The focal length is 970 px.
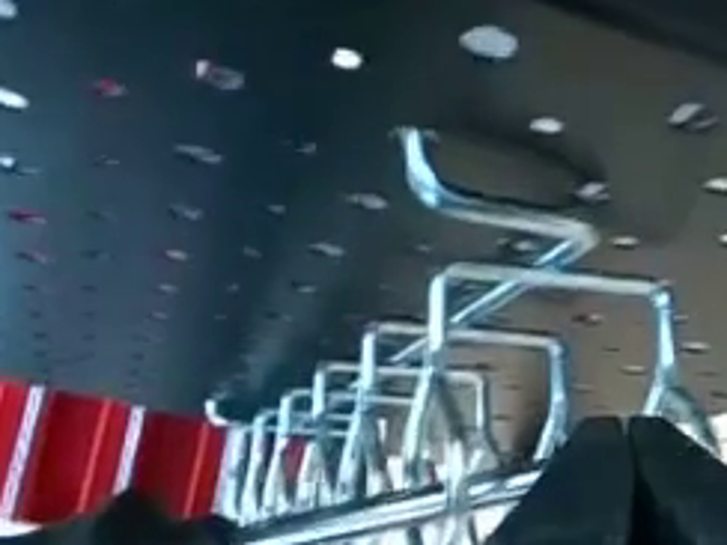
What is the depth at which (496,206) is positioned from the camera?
0.132m

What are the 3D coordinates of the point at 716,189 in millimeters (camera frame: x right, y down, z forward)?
(47, -11, 123)

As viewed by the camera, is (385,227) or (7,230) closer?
(385,227)

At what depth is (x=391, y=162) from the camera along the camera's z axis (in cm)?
13.4

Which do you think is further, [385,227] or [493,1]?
[385,227]

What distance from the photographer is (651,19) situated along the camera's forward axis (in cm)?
9.6

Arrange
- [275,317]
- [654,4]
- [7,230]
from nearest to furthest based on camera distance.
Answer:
[654,4], [7,230], [275,317]

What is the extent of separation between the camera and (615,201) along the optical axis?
0.130 metres

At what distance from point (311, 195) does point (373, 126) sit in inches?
1.05

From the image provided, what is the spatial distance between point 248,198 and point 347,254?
0.077 feet

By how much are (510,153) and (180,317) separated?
11.8 cm

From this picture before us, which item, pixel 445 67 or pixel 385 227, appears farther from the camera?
pixel 385 227

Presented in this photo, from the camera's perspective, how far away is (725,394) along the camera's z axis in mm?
205

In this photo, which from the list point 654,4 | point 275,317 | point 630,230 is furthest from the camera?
point 275,317

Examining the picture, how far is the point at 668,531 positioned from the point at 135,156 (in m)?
0.099

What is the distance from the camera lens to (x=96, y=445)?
3.483 m

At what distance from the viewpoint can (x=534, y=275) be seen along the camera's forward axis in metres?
0.158

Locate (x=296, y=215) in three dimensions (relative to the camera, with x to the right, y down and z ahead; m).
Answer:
(-0.010, -0.009, 0.158)

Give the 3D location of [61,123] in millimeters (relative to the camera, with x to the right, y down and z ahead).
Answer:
(-40, -20, 142)

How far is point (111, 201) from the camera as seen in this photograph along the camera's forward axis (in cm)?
16.6

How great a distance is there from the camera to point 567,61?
10.3cm

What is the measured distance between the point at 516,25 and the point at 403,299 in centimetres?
9.3

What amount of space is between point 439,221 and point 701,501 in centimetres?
7.9
